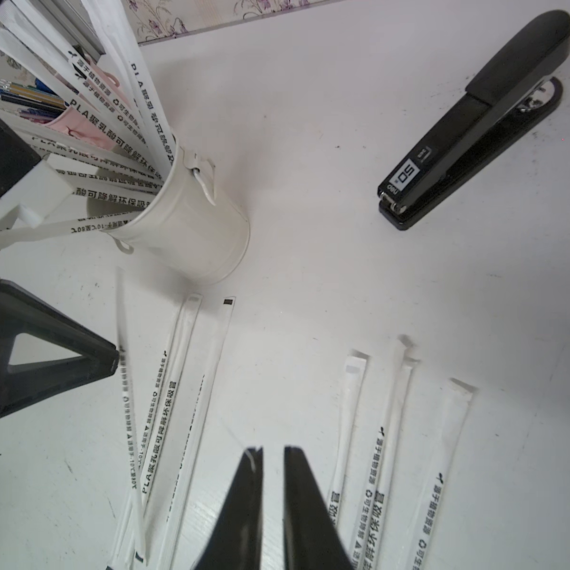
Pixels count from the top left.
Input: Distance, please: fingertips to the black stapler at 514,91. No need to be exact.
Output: 0.26m.
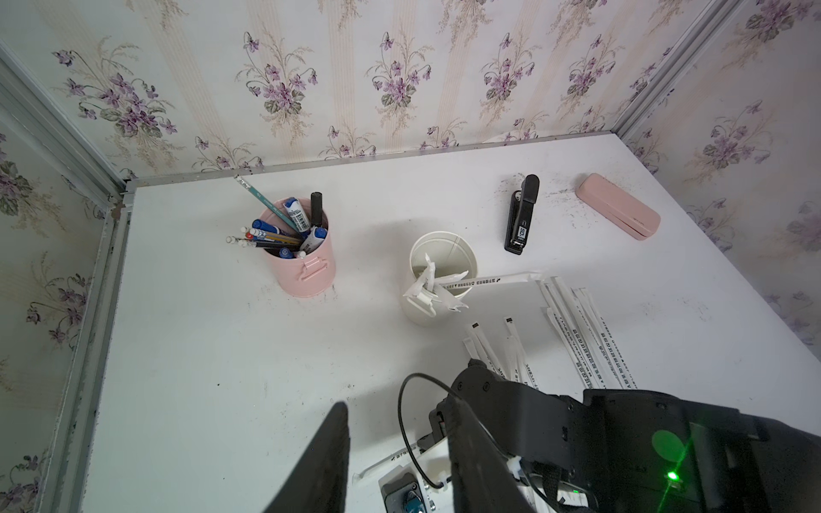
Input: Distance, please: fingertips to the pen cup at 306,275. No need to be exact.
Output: 0.32m.
